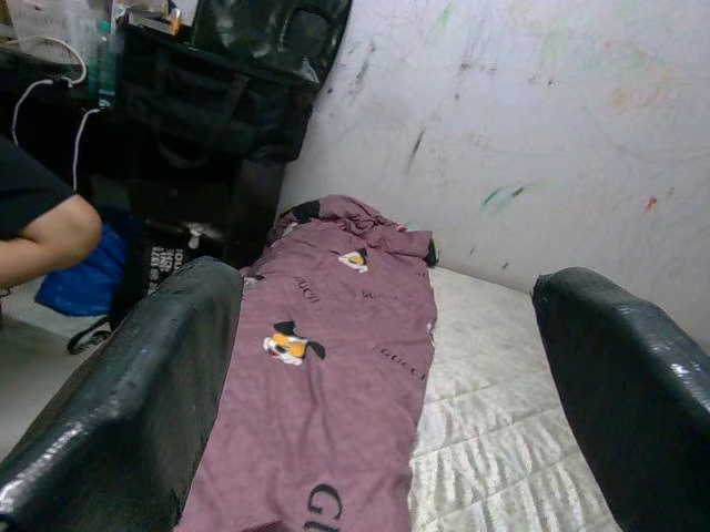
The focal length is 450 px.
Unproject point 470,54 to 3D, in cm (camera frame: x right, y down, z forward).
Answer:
(30.1, -54.4, 118.1)

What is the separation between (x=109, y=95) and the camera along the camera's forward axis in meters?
1.167

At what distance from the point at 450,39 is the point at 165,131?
2.487 feet

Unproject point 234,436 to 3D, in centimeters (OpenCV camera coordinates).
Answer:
(-15.0, 21.5, 54.5)

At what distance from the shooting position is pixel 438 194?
1302 mm

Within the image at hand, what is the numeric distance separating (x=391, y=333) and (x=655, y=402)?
0.811 m

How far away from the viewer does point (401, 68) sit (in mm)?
1216

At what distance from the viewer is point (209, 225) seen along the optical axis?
3.575 ft

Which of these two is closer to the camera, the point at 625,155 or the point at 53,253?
the point at 53,253

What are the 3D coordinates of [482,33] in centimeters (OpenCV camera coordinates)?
(32.5, -59.0, 116.1)

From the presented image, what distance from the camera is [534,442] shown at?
71.2cm

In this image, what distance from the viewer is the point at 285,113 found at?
98.4 centimetres

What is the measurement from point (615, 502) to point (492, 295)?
120.8cm

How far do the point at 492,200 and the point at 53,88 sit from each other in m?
1.149

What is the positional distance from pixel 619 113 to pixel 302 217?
890 mm

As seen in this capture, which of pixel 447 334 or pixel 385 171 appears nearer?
pixel 447 334

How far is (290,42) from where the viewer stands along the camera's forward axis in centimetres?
120.4

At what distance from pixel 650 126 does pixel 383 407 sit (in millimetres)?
1051

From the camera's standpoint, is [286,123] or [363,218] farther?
[363,218]

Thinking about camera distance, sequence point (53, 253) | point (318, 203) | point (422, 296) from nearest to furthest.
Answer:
1. point (53, 253)
2. point (422, 296)
3. point (318, 203)

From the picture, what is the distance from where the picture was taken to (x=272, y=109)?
96.8 centimetres

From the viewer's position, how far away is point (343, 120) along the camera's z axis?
1281 mm

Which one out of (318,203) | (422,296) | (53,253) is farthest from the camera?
(318,203)
